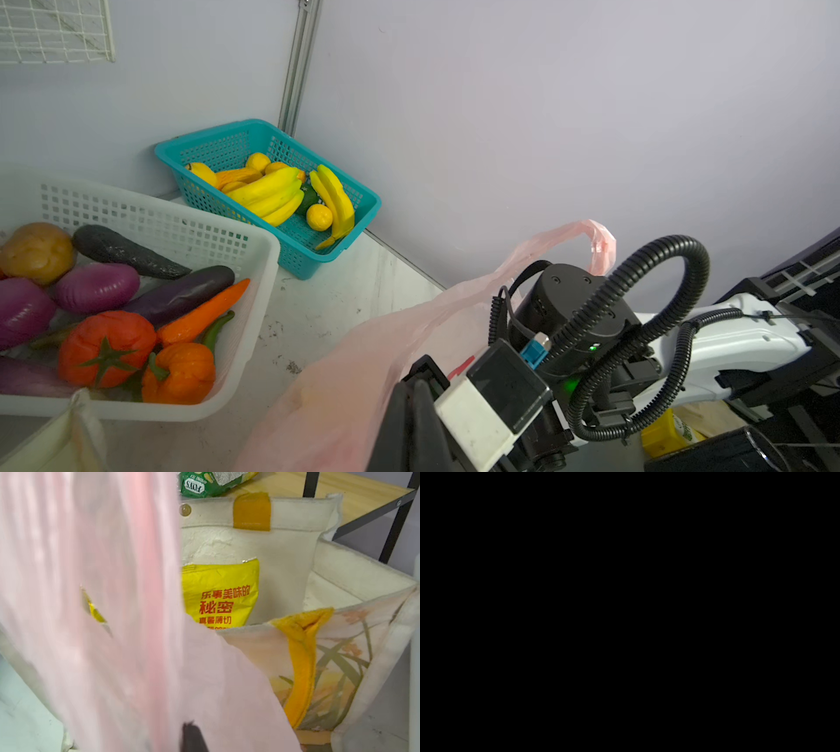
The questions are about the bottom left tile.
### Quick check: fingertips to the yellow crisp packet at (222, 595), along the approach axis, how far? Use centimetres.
About 17.0 centimetres, forward only.

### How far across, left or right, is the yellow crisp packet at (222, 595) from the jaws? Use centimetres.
5.2 centimetres to the right, roughly.

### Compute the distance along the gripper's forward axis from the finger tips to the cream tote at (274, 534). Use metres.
The cream tote at (274, 534) is 0.214 metres ahead.

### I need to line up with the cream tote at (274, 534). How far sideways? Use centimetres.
Close to 10.9 centimetres to the right.

